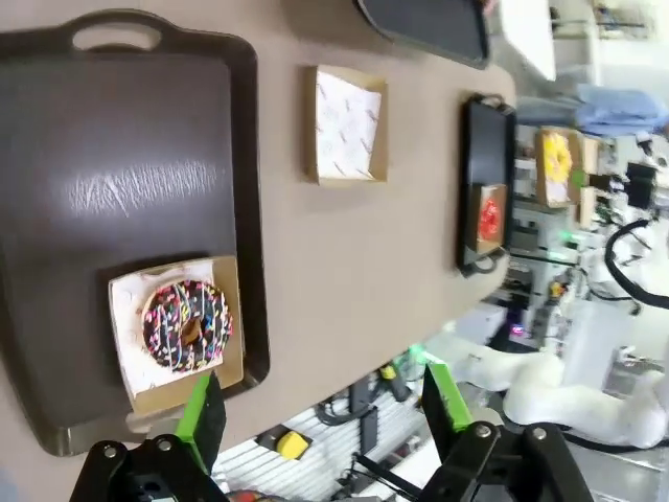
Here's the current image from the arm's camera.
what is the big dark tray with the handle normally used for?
baking or carrying food
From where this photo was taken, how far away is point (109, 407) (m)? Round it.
Roughly 0.33 meters
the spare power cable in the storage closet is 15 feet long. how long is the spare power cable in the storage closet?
the spare power cable is 15 feet long.
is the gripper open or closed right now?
the gripper is open.
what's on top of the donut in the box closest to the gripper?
colorful sprinkles and light icing stripes
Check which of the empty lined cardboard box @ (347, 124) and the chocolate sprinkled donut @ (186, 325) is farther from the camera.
The empty lined cardboard box
